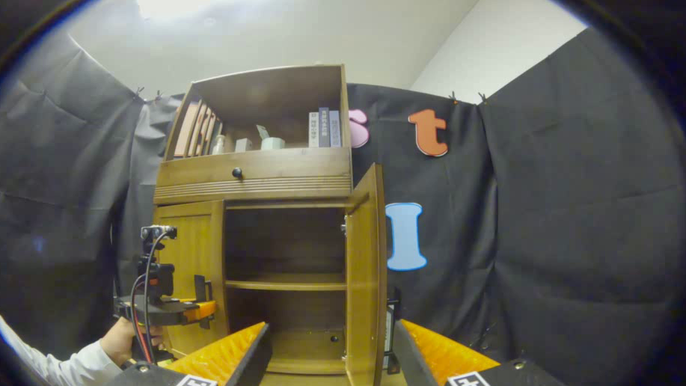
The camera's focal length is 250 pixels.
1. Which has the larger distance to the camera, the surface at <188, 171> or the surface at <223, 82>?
the surface at <223, 82>
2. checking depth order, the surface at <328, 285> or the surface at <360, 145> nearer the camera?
the surface at <328, 285>
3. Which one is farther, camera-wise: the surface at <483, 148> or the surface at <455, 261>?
the surface at <483, 148>
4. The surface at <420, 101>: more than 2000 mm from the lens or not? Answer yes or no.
no
